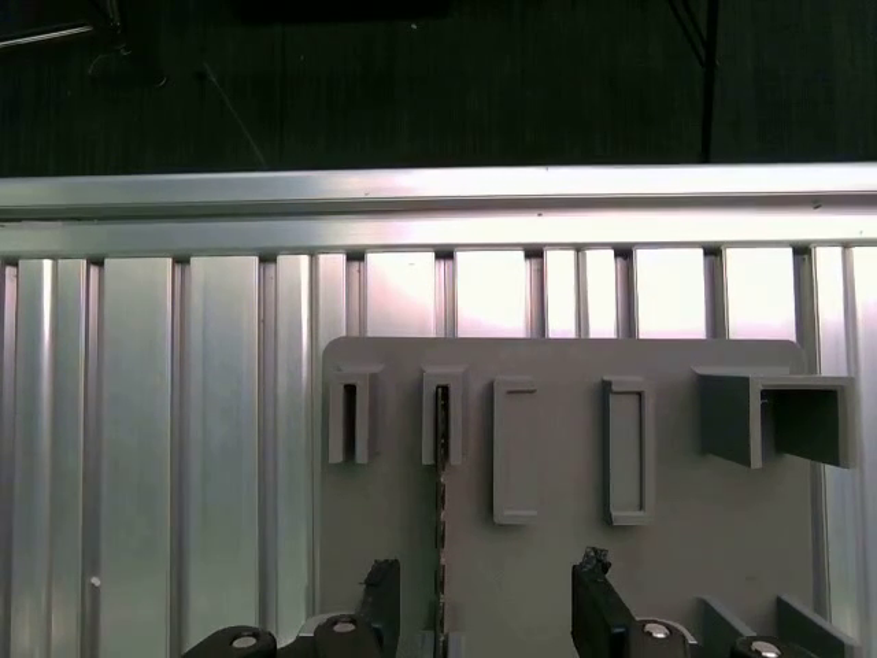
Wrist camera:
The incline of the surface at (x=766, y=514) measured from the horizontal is 1 deg.
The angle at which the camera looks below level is 88 deg.
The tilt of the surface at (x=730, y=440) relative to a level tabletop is 89 deg.
